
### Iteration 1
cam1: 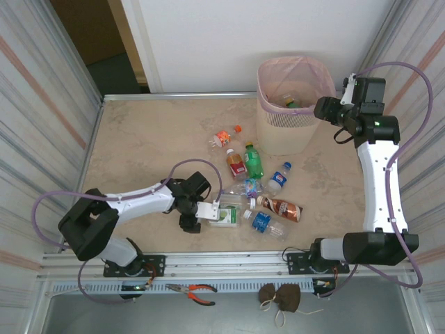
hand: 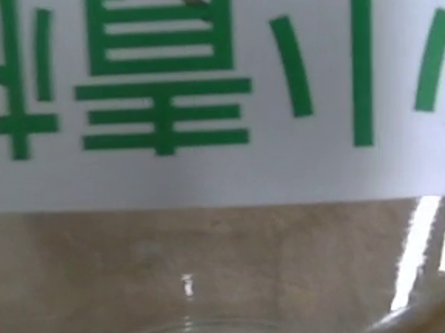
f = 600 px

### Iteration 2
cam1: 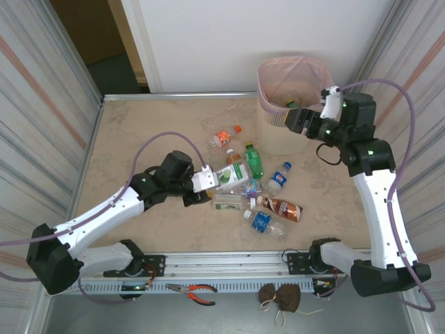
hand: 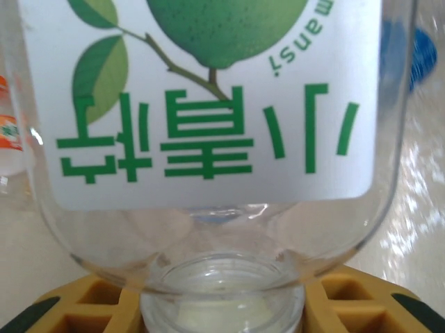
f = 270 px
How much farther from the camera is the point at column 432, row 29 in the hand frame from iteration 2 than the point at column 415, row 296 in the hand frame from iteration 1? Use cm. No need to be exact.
16 cm.

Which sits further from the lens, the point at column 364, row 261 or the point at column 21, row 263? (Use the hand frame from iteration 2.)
The point at column 21, row 263.

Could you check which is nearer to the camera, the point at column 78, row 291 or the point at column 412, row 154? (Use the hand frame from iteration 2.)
The point at column 78, row 291.

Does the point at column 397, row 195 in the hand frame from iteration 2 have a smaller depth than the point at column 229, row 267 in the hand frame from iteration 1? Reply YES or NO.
NO.

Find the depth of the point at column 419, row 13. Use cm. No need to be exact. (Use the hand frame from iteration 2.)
Approximately 25 cm.

